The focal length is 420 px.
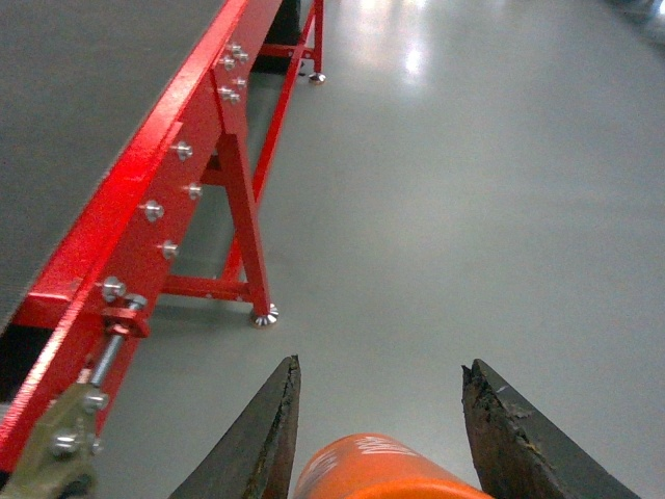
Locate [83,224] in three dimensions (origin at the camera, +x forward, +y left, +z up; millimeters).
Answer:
(334, 205, 29)

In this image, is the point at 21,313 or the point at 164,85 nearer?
the point at 21,313

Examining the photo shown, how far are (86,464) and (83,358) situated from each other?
0.07 meters

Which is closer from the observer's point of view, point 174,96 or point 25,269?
point 25,269

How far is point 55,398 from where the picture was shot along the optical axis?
26.9 cm

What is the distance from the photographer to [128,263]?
343mm

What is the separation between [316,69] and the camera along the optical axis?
209.1 centimetres

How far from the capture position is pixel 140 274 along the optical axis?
36.6 cm

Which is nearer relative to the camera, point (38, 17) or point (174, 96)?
point (174, 96)

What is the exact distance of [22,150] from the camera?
15.43 inches

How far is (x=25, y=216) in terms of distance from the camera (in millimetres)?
338

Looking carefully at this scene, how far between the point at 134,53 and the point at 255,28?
240 mm

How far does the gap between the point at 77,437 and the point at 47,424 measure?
0.02 meters

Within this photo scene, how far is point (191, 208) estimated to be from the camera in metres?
0.47

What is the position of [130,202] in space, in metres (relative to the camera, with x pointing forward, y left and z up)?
(0.351, 0.176, 0.049)

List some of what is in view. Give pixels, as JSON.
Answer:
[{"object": "orange cap", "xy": [386, 473]}, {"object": "floor", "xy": [467, 187]}]

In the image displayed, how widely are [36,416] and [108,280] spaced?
10.2cm

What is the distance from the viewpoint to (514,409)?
78 mm
